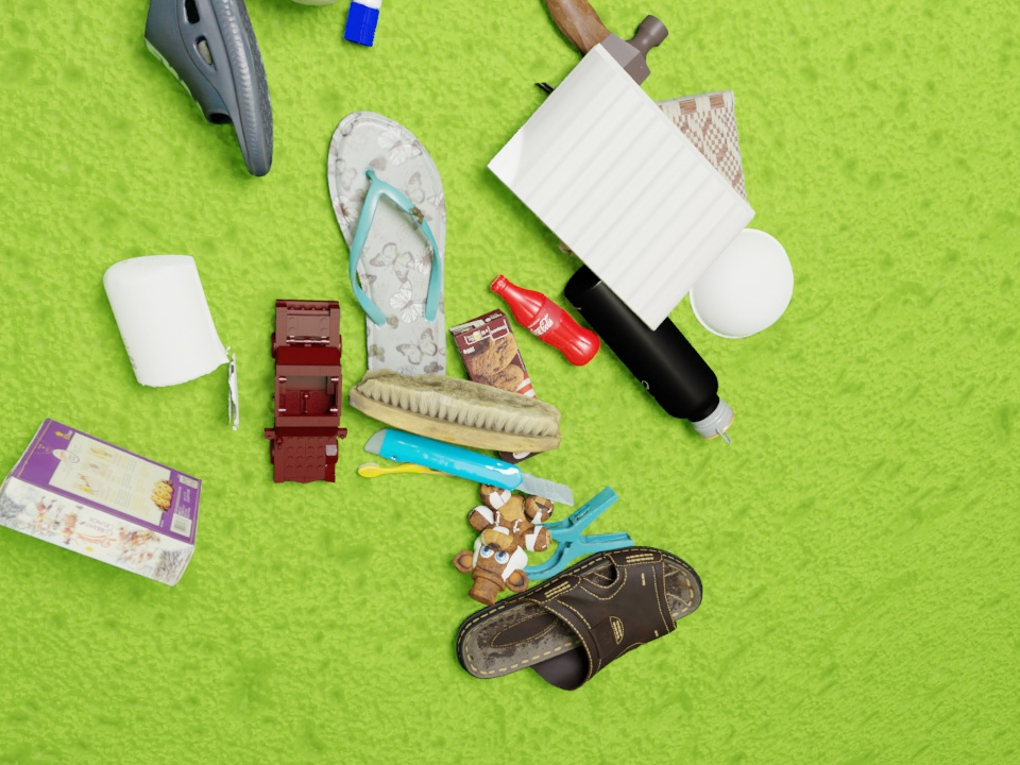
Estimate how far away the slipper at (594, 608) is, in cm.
99.7
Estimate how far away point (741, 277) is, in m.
0.931
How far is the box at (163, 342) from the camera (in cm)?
82.1
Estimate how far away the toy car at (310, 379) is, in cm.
86.7
